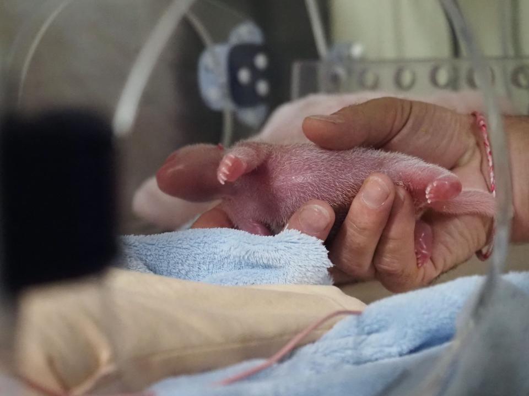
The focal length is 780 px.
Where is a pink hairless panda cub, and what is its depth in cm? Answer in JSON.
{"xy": [305, 179], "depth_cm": 39.4}
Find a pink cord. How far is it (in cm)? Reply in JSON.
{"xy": [492, 187], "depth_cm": 31.8}
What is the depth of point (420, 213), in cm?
38.1
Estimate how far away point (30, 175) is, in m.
0.294
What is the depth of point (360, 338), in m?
0.298
